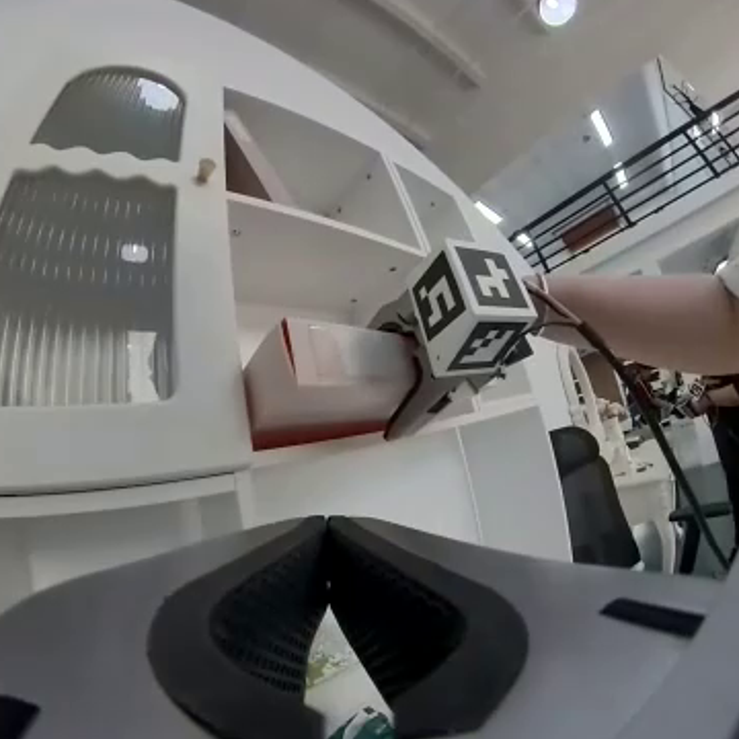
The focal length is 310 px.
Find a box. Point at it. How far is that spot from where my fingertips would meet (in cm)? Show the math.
Where the fingertips would meet: pixel (353, 507), depth ≈ 11.0 cm
Box: pixel (321, 382), depth ≈ 23.7 cm
Ahead = object depth − fingertip depth = 23.7 − 11.0 = 12.7 cm
Right of the fingertips ≈ -1.7 cm
Down from the fingertips ≈ -4.0 cm
Distance = √(ahead² + right² + down²) = √(12.7² + (-1.7)² + (-4.0)²) = 13.4 cm
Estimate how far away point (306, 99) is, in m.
1.011
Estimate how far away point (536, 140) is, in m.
3.787
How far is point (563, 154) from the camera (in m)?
4.019
